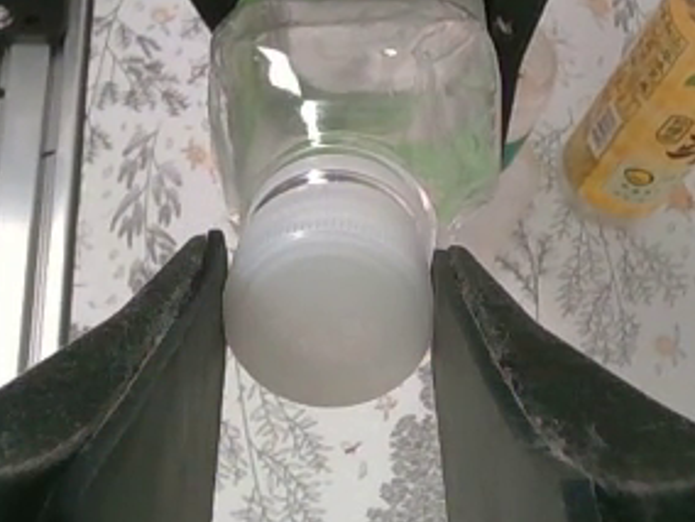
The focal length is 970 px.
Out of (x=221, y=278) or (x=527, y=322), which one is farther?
(x=221, y=278)

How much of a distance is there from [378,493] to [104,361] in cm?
39.1

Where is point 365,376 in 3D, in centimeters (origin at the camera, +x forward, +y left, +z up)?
(14.7, -0.3, -1.7)

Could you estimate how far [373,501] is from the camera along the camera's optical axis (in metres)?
0.472

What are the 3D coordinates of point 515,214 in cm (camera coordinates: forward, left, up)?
(53.8, -9.3, 2.7)

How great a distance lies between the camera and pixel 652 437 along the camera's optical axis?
0.256 feet

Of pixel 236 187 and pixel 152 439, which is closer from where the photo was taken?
pixel 152 439

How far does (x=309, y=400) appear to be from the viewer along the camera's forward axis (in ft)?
0.492

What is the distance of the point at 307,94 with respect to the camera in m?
0.174

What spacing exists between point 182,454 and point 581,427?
0.143 feet

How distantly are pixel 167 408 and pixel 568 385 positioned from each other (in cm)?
3.8

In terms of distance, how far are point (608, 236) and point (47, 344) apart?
304 mm

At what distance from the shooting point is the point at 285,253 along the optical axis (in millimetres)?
138

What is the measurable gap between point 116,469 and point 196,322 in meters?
0.040

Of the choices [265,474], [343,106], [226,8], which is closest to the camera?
[343,106]

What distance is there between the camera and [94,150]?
52.4 cm

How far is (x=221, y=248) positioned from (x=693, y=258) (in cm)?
44.7

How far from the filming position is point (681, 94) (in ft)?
1.370

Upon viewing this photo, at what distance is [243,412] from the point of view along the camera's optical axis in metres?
0.481

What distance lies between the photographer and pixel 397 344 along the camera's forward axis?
145 millimetres

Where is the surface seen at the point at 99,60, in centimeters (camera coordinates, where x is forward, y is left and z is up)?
(54.6, 14.4, 11.6)

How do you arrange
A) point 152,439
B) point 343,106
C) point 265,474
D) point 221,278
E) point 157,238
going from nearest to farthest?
1. point 152,439
2. point 221,278
3. point 343,106
4. point 265,474
5. point 157,238

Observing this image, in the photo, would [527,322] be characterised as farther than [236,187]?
No
